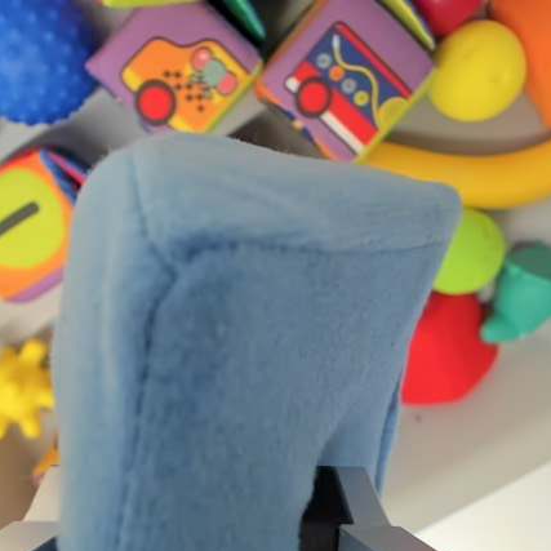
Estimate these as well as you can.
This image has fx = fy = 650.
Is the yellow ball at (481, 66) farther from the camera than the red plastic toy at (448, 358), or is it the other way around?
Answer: red plastic toy
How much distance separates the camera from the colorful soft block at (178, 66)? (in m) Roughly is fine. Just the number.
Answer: 0.39
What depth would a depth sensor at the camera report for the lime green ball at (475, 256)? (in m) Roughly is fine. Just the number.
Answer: 0.44
